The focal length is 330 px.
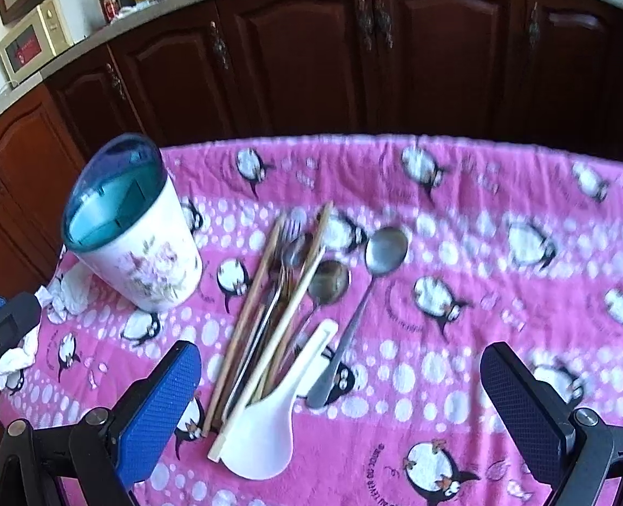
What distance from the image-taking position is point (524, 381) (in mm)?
76

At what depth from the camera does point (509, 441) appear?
17.4 cm

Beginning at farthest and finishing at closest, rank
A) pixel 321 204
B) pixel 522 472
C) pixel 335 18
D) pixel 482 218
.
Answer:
pixel 335 18, pixel 321 204, pixel 482 218, pixel 522 472

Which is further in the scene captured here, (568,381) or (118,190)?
(118,190)

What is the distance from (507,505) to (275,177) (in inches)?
14.78

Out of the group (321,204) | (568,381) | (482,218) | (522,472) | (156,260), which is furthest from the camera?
(321,204)

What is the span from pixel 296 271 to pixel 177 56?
85.8 cm

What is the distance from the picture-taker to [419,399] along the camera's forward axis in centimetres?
21.5

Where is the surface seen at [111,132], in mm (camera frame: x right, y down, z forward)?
(-755, -443, 1030)

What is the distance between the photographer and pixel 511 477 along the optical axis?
15.6 centimetres

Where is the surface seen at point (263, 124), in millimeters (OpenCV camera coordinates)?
(-150, -392, 967)

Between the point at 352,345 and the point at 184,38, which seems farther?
the point at 184,38

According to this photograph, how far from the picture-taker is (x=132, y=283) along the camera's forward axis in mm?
269

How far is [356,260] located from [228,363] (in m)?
0.15

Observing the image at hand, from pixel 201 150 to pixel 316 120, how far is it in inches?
23.85

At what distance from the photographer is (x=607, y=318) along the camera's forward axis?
8.07 inches

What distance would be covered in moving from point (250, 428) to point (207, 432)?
42 mm

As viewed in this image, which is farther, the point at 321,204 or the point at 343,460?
the point at 321,204

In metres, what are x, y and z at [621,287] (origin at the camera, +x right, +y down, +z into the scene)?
(0.295, 0.034, 0.215)

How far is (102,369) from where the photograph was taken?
0.28m

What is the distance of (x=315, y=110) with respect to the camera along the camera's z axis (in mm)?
905

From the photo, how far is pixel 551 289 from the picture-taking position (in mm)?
243

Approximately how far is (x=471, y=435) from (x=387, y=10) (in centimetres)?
85.6
